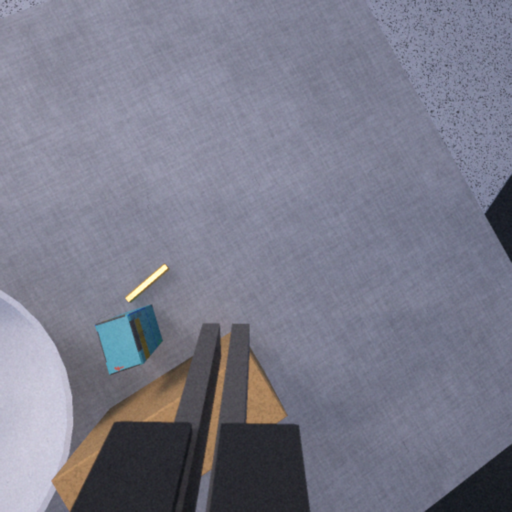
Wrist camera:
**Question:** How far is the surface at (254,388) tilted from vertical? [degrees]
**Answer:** 90°

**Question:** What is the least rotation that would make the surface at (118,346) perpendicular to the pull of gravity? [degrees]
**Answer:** 0°

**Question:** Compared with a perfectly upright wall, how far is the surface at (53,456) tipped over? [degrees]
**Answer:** 38°

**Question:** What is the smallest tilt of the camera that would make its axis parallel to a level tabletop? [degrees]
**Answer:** 81°

